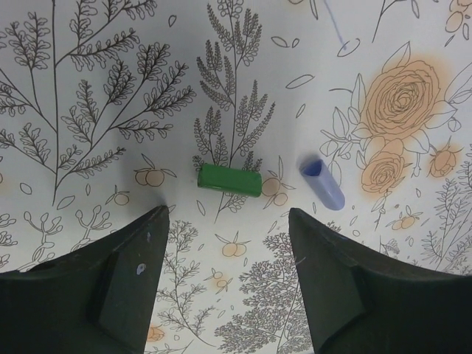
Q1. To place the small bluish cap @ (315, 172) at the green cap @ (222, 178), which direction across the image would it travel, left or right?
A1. Left

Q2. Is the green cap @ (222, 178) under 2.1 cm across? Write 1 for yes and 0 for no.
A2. 1

